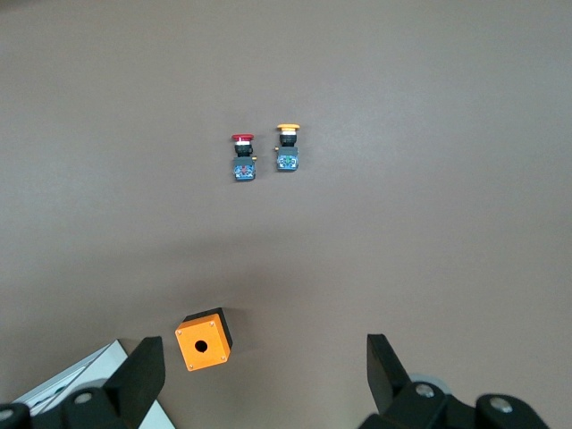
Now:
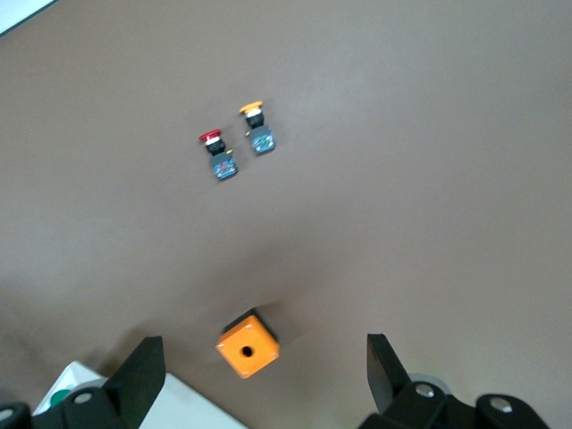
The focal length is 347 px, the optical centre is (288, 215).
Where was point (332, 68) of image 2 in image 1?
[371, 120]
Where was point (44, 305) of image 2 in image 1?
[25, 234]
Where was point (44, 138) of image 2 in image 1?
[90, 83]
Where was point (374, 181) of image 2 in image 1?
[372, 232]
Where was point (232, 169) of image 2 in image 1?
[251, 175]
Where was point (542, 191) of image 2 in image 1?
[515, 295]
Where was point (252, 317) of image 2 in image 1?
[216, 316]
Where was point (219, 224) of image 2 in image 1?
[219, 219]
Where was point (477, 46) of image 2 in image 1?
[501, 149]
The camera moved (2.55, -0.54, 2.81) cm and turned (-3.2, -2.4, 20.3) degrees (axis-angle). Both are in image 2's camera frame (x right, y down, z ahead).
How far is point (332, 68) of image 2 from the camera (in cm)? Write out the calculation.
Match in image 1: (371, 120)
Lens distortion: small
Without the rotation = (371, 120) rotated by (3.2, 2.4, -20.3) degrees = (345, 72)
Shift in x = 345 - 332 = 13 px
Pixels from centre = 345 - 288 = 57 px
Depth = (focal length * move right - pixels from centre * move ahead) / shift = (347 * 2.55 - 57 * 2.81) / 13 = (884.85 - 160.17) / 13 = 724.68 / 13 = 55.7 cm
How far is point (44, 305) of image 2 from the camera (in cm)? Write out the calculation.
Match in image 1: (25, 234)
Lens distortion: small
Without the rotation = (25, 234) rotated by (3.2, 2.4, -20.3) degrees = (68, 299)
Shift in x = 68 - 44 = 24 px
Pixels from centre = 68 - 288 = -220 px
Depth = (focal length * move right - pixels from centre * move ahead) / shift = (347 * 2.55 - (-220) * 2.81) / 24 = (884.85 - (-618.2)) / 24 = 1503.05 / 24 = 62.6 cm
